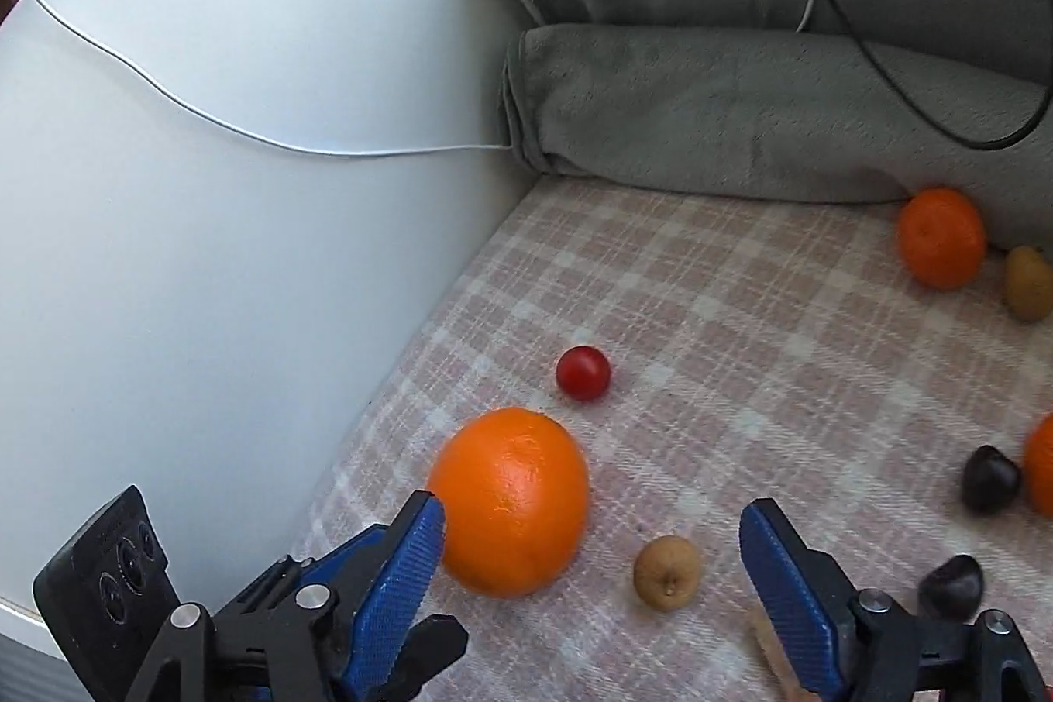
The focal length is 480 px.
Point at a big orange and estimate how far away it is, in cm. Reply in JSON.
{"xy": [511, 500], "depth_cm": 15.5}
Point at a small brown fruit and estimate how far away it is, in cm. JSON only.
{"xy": [666, 572], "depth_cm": 15.0}
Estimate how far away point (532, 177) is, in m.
0.34
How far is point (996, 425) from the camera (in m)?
0.13
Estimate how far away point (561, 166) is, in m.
0.29
